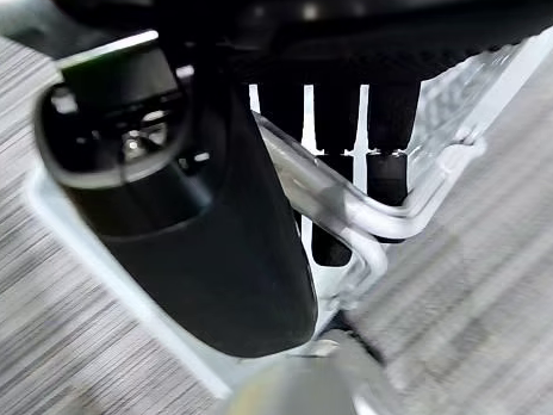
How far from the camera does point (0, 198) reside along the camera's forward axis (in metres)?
0.77

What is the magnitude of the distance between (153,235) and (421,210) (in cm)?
8.6

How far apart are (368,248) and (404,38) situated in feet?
0.22

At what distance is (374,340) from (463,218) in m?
0.26

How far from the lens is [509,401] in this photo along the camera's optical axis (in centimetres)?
51.8

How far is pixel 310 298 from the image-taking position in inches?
3.34

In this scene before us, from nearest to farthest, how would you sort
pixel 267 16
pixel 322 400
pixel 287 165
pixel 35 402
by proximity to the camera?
pixel 267 16 → pixel 287 165 → pixel 322 400 → pixel 35 402

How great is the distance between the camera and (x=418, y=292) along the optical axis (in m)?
0.58

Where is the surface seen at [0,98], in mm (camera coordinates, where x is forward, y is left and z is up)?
(838, 599, 240)

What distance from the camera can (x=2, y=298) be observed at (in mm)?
707

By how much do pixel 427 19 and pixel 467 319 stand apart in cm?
61.5

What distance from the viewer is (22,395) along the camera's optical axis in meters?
0.65

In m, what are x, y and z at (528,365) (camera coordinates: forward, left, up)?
(0.524, -0.385, -0.242)

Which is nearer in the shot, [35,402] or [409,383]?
[409,383]

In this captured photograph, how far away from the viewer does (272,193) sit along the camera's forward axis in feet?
0.22

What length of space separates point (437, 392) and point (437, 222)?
268mm

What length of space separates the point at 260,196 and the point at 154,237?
1.8 centimetres

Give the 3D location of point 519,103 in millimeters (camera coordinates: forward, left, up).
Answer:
(629, -452, 195)

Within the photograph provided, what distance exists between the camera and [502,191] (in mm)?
595

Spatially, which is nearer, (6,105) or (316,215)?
(316,215)

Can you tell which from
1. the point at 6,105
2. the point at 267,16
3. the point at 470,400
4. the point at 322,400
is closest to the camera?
the point at 267,16

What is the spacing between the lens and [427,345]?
557 mm

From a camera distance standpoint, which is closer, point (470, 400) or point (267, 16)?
point (267, 16)
